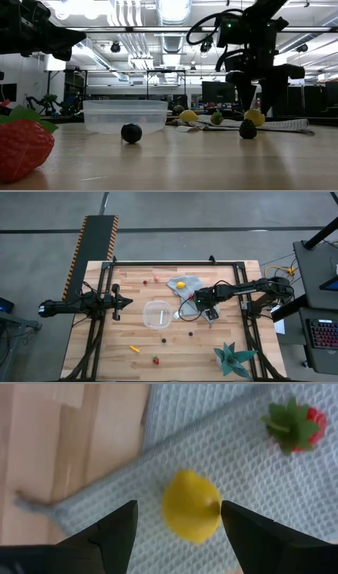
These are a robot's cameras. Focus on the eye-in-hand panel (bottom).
How far above or below the gripper's pointing line does the grey-blue waffle cloth near x=253, y=473 sit in the in-hand camera?
=> up 0.3 cm
How far above or below the gripper's pointing line does the red strawberry near x=294, y=422 sit in the in-hand camera?
[A] down 5.0 cm
[B] up 5.0 cm
=> [B] up 5.0 cm
For alignment with the red strawberry near x=294, y=422, what lateral step should the arm take?
[A] right 8.5 cm
[B] left 8.5 cm
=> [A] right 8.5 cm
How far does the camera sit from the yellow toy lemon near x=191, y=506?
[A] 8.3 cm
[B] 12.0 cm
[C] 5.7 cm
[D] 3.9 cm
=> [B] 12.0 cm
